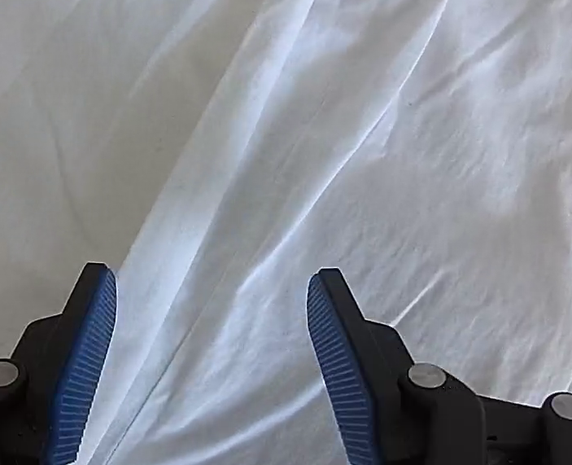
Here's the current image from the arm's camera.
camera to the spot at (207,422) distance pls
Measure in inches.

I'd estimate 5.4 inches.

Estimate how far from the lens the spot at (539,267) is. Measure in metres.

0.143 metres, roughly.

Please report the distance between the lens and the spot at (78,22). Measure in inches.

Roughly 6.1 inches from the viewpoint.

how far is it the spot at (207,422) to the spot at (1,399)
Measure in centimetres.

It's about 7.8 centimetres.

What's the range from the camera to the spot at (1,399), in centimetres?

The camera is 6.9 centimetres from the spot at (1,399).

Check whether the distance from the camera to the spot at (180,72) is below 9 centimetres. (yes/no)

No.

